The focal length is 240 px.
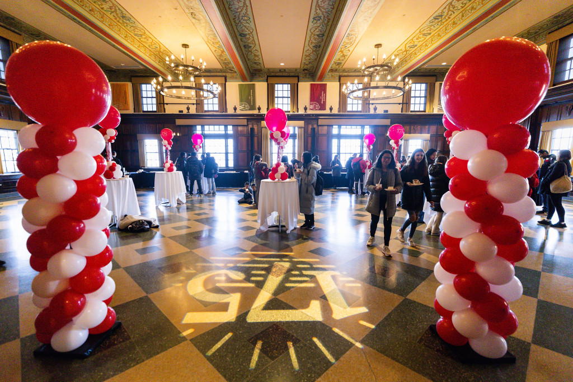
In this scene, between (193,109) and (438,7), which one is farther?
(193,109)

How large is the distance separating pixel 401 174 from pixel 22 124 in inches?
494

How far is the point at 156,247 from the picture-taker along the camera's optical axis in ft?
11.6

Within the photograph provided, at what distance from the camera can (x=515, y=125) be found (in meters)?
1.42

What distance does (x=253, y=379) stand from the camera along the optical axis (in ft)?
4.70

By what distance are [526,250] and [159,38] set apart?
31.2ft

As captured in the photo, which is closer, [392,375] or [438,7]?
[392,375]

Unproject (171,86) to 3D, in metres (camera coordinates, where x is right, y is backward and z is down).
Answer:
(-3.63, -7.73, -3.30)

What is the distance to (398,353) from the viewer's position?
1620 mm

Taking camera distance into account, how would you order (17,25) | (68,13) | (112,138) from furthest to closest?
1. (17,25)
2. (68,13)
3. (112,138)

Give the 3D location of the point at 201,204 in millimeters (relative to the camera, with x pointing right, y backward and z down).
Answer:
(-2424, -6996, 376)

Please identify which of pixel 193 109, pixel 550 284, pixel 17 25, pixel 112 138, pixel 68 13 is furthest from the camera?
pixel 193 109

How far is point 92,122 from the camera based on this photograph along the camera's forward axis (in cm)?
168

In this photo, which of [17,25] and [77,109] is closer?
[77,109]

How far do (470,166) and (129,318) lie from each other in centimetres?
268

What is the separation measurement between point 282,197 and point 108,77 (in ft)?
38.0

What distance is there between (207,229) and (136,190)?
293 inches

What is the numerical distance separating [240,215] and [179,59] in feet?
23.0

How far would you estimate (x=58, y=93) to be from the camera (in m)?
1.44

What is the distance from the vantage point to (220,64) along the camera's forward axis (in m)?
9.77

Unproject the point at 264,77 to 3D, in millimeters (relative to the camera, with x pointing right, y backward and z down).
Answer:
(-1014, -11227, -5200)

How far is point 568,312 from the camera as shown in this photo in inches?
81.6

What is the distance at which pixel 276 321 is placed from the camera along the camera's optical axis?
1.94 meters
